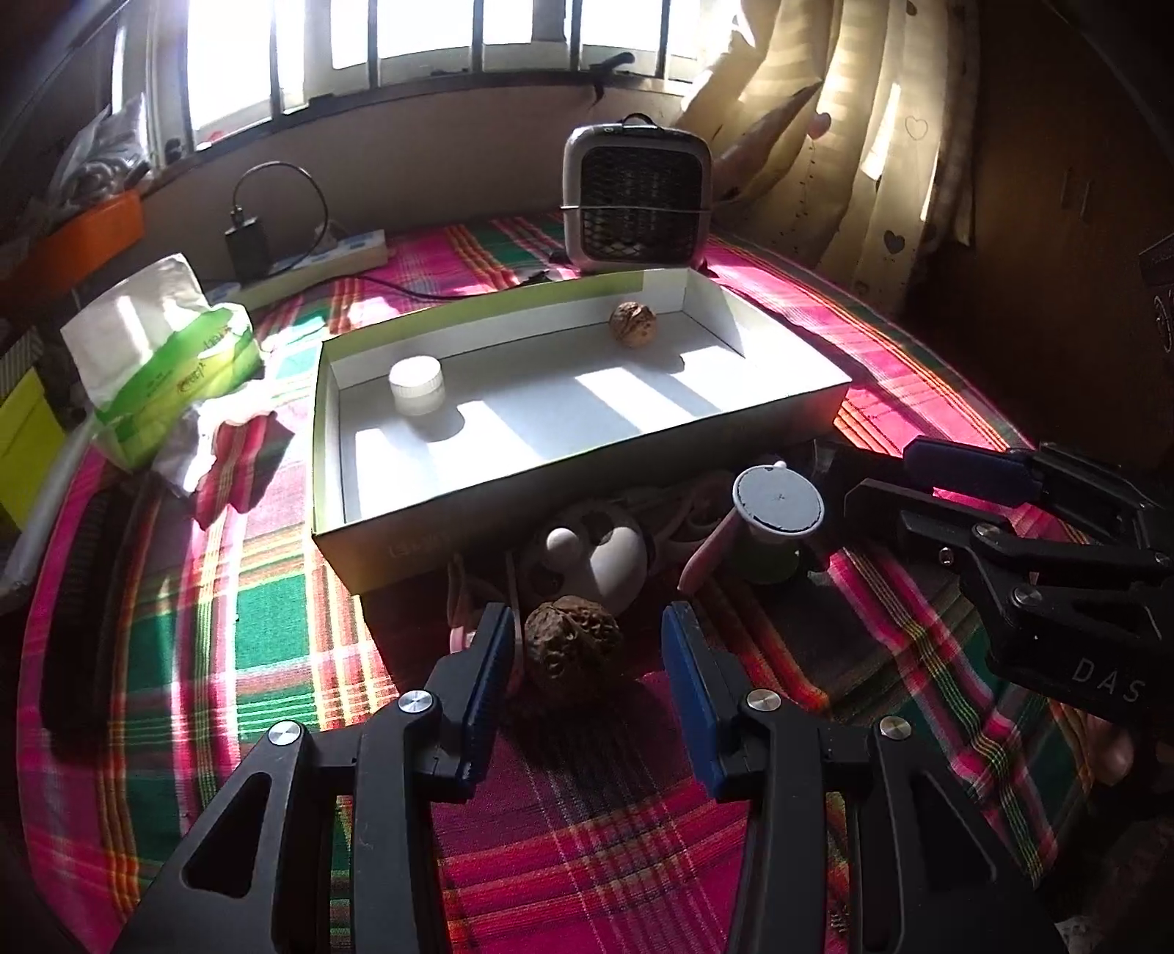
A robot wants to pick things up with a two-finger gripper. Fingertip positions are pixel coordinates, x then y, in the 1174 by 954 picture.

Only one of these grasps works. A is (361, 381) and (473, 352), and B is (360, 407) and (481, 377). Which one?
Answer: B

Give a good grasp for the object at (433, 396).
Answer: [[376, 409], [464, 384]]

